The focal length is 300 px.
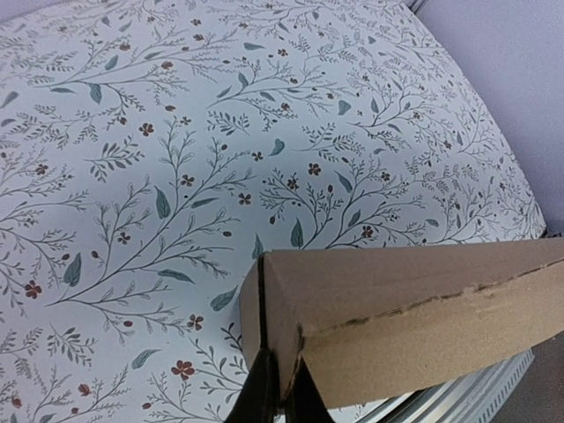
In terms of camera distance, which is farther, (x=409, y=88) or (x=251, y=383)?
(x=409, y=88)

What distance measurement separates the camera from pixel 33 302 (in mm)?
208

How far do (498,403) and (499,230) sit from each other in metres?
0.29

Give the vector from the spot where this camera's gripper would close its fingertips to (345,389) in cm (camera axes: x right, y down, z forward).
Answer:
(2.9, 2.7, 2.0)

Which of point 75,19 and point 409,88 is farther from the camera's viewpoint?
point 409,88

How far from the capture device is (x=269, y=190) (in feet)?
1.06

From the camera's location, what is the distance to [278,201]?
0.32m

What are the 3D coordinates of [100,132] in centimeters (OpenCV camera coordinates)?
(-19.7, -8.3, 28.6)

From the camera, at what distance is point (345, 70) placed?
43.9cm

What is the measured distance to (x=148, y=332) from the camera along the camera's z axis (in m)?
0.24

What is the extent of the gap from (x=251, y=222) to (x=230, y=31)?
301 millimetres

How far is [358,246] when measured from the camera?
33.0 cm

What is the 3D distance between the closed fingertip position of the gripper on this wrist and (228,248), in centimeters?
20.1

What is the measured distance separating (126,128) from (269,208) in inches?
7.22

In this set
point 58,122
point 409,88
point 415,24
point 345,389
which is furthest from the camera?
point 415,24

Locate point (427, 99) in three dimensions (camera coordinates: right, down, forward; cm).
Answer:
(27.5, -20.0, 48.7)

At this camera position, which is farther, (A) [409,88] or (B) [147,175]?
(A) [409,88]

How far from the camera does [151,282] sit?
25.3cm

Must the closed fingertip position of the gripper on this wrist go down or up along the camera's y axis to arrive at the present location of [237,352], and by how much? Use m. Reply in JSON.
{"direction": "down", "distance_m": 0.081}

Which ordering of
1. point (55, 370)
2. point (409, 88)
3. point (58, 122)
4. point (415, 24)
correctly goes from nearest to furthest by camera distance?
point (55, 370)
point (58, 122)
point (409, 88)
point (415, 24)

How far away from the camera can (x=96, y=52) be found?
0.32m

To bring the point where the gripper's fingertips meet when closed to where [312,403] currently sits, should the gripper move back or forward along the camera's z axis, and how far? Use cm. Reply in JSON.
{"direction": "back", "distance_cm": 3.1}

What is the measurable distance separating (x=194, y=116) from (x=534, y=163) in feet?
2.42

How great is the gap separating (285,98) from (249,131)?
0.08m

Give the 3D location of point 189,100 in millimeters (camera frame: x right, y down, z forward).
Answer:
(-108, -127, 333)

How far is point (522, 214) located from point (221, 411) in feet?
2.05

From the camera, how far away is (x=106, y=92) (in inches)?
11.99
